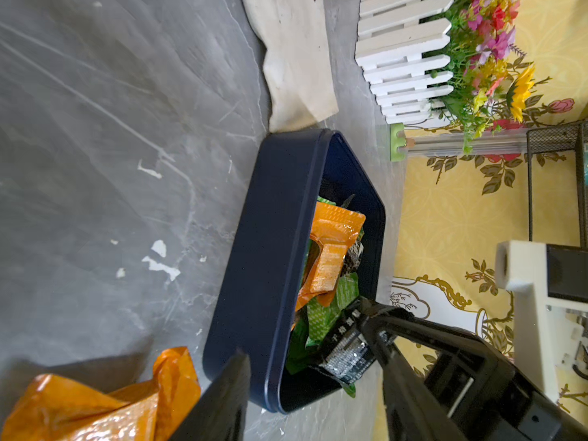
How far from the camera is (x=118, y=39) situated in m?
0.13

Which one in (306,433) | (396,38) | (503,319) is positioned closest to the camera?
(306,433)

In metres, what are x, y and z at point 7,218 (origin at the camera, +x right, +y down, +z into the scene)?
(-0.104, -0.001, 0.107)

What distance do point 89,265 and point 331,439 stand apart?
400 mm

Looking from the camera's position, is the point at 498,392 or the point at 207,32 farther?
the point at 207,32

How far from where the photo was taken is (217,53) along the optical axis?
0.18m

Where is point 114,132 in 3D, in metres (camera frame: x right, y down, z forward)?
(-0.084, -0.039, 0.133)

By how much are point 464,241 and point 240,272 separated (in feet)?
2.16

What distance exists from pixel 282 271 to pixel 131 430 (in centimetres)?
10.0

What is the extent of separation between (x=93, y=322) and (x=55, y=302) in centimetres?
1.8

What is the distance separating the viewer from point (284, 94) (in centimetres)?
22.6

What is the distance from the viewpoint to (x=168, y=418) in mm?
142

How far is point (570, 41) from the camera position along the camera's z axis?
16.78 inches

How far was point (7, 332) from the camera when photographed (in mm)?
109

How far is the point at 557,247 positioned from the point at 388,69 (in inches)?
12.69

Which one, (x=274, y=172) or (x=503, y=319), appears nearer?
(x=274, y=172)

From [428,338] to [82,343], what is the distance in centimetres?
18.9

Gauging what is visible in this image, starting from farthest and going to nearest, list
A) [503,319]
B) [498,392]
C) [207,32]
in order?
1. [503,319]
2. [207,32]
3. [498,392]

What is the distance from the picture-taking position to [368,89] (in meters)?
0.43

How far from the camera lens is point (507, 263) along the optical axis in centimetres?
17.0

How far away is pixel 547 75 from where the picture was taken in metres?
0.49

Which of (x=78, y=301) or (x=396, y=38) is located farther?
(x=396, y=38)

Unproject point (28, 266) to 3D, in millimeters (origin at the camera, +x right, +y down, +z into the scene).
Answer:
(-102, 17, 112)
